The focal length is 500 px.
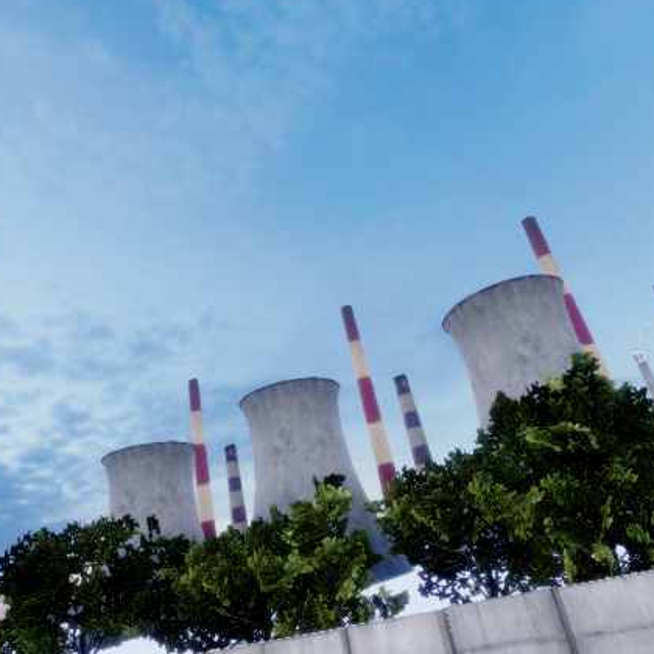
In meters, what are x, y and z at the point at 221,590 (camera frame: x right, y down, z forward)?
(-3.83, 9.91, 18.70)

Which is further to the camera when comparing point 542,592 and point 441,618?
point 441,618

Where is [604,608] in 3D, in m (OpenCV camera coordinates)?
(5.82, 5.89, 10.01)

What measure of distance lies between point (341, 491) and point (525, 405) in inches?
290

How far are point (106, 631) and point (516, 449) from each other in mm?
20796

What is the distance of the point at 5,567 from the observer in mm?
22161

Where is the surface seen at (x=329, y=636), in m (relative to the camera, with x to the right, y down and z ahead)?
(0.12, 8.20, 13.07)

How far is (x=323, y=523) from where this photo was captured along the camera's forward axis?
16.0 meters

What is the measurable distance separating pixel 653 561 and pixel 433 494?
18.4 feet

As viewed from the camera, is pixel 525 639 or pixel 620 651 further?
pixel 525 639

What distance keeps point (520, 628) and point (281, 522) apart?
34.0 feet

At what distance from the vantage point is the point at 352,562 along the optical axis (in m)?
14.9

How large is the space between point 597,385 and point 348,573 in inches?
438

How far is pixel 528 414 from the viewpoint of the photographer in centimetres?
1764

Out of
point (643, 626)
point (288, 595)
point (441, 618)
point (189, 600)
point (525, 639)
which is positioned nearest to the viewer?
point (643, 626)

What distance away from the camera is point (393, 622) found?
485 inches

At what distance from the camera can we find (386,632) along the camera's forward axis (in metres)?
12.3

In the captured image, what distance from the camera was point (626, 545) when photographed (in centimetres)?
1209

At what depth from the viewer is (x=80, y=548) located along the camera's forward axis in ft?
86.3

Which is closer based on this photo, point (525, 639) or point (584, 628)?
point (584, 628)

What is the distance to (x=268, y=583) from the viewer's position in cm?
1760

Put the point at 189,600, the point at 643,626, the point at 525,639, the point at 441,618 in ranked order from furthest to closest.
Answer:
1. the point at 189,600
2. the point at 441,618
3. the point at 525,639
4. the point at 643,626

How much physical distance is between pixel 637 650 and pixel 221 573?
42.1ft
